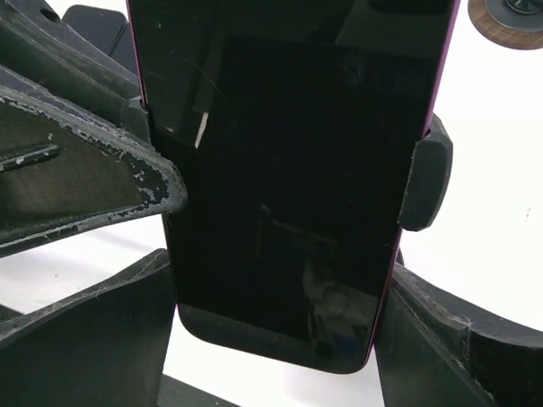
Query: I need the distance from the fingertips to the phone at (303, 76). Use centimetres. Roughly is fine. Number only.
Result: 8
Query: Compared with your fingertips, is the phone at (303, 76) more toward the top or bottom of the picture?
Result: top
